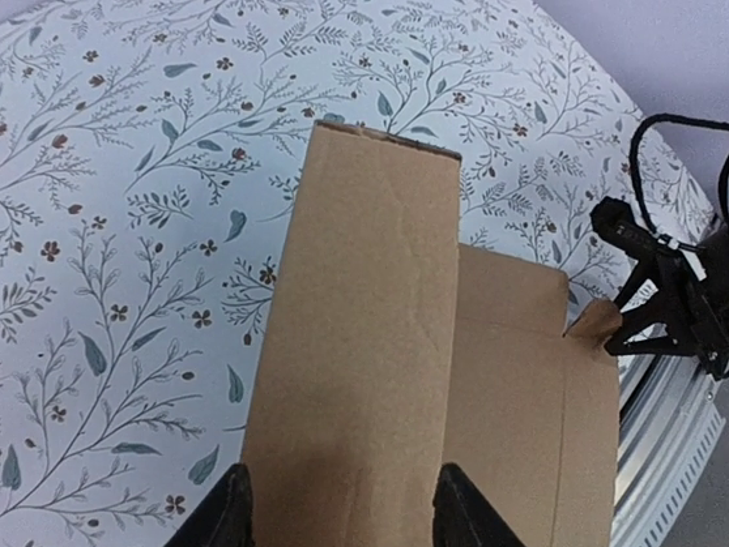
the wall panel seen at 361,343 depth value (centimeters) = 13.6
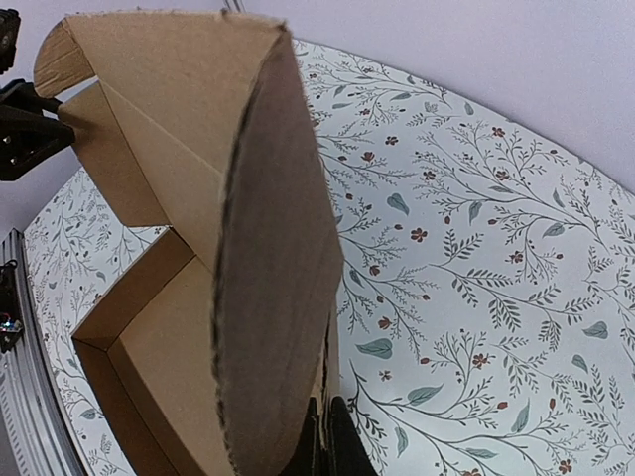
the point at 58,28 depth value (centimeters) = 15.7
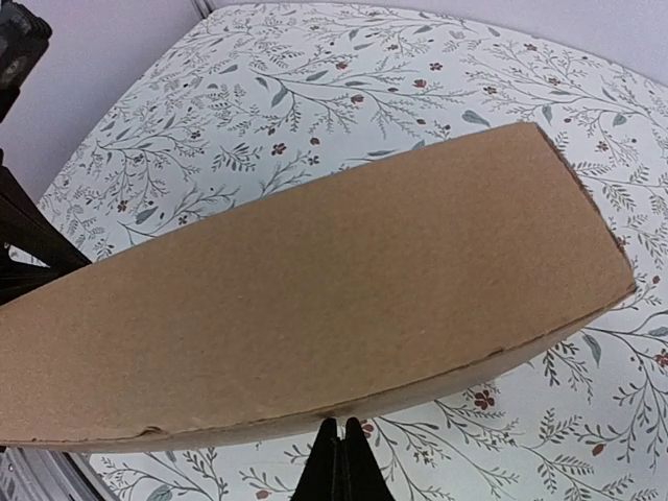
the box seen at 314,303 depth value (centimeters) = 7.8
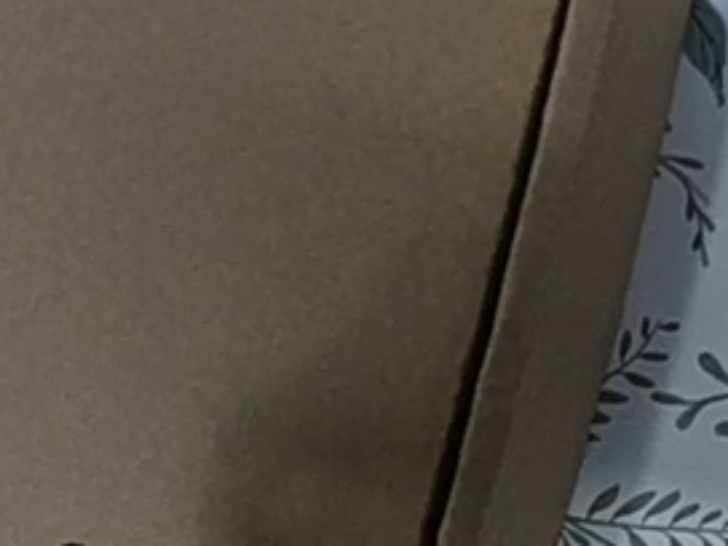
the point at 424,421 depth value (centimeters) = 10.7
